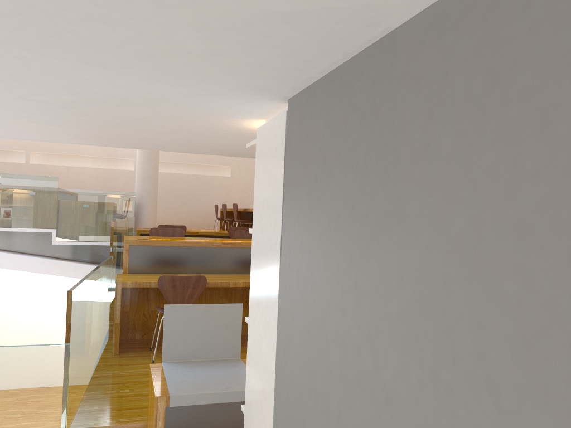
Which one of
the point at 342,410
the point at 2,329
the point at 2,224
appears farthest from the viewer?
the point at 2,329

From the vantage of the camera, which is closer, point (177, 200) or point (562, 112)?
point (562, 112)

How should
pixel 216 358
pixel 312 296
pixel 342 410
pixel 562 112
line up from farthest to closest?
pixel 216 358 → pixel 312 296 → pixel 342 410 → pixel 562 112

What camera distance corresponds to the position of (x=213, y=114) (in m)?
1.72

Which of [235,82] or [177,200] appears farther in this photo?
[177,200]

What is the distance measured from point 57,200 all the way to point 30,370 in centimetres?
520

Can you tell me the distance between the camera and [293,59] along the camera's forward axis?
3.53 ft

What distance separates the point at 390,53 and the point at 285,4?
217 mm

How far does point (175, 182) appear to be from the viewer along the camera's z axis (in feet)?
37.4

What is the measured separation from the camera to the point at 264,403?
1560mm

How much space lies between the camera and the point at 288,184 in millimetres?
1410

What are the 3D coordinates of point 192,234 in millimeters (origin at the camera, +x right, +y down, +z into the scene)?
(-1340, 302, 7135)

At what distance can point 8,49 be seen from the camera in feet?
3.59

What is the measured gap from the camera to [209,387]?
2.46 m

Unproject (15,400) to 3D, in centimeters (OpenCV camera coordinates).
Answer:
(-136, 94, 250)

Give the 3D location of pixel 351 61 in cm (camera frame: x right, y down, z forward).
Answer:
(14, -32, 105)

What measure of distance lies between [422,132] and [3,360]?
2.51 m

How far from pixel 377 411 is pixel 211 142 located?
1765mm

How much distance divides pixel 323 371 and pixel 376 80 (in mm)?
642

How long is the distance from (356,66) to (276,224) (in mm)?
624

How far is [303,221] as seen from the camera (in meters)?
1.28

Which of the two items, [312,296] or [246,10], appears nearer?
[246,10]

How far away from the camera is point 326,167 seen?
115 cm
